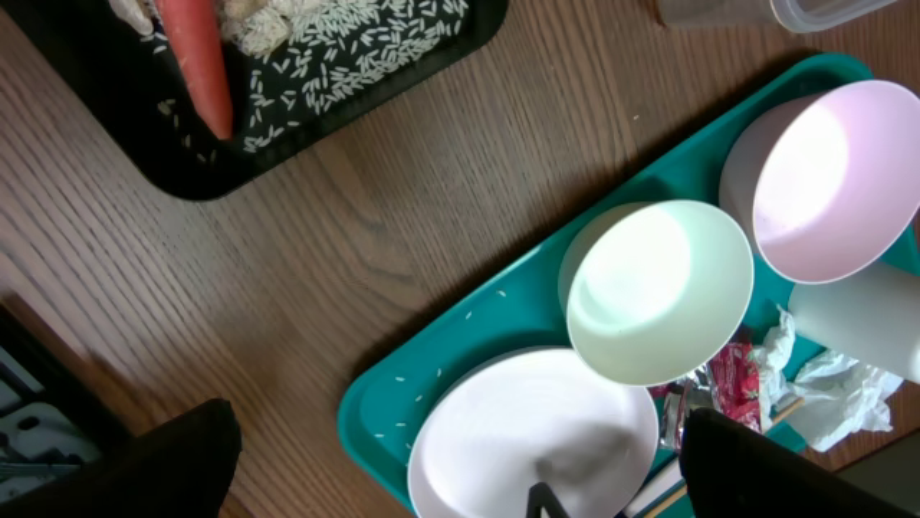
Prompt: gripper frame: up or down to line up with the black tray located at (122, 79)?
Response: up

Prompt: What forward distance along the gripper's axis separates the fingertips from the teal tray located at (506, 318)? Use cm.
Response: about 19.0 cm

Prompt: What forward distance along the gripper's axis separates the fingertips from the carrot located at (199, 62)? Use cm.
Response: about 15.7 cm

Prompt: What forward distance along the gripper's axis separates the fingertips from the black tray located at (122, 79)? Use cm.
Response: about 16.6 cm

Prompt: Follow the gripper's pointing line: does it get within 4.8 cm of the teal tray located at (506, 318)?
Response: no

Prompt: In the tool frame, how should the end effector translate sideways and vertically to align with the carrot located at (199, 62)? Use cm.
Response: left by 11.9 cm / up by 6.0 cm

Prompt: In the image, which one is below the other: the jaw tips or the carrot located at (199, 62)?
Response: the jaw tips

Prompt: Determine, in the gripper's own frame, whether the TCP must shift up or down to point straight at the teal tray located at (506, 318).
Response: down

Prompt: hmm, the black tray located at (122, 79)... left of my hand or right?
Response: left

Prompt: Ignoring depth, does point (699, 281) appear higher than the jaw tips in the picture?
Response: yes

